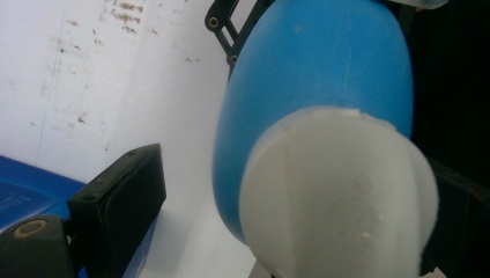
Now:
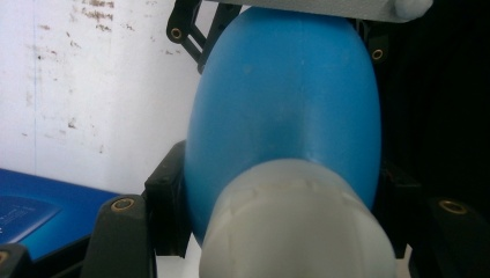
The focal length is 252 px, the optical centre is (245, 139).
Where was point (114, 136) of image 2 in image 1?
[123, 135]
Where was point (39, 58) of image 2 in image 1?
[62, 51]
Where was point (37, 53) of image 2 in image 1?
[60, 46]
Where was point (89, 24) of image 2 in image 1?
[116, 25]
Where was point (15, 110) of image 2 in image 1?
[28, 99]
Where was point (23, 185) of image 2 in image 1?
[22, 175]
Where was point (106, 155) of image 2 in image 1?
[111, 154]
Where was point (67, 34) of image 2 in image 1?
[93, 31]
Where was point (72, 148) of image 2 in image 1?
[77, 143]
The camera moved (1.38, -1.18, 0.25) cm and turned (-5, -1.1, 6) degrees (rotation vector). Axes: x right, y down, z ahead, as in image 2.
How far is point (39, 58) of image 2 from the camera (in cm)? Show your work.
In image 1: (62, 51)
Lens distortion: small
Corrected for the turn = (62, 51) rotated by (5, 1.1, -6) degrees = (54, 47)
Disparity in x = 54 - 39 = 15 px
Pixels from centre = 54 - 245 = -191 px
Depth = (focal length · move right - pixels from centre · move ahead) / disparity = (252 · 1.38 - (-191) · 0.25) / 15 = (347.76 - (-47.75)) / 15 = 395.51 / 15 = 26.4 cm
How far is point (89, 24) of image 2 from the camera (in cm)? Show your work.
In image 1: (116, 25)
Lens distortion: small
Corrected for the turn = (116, 25) rotated by (5, 1.1, -6) degrees = (104, 13)
Disparity in x = 104 - 89 = 15 px
Pixels from centre = 104 - 245 = -141 px
Depth = (focal length · move right - pixels from centre · move ahead) / disparity = (252 · 1.38 - (-141) · 0.25) / 15 = (347.76 - (-35.25)) / 15 = 383.01 / 15 = 25.5 cm
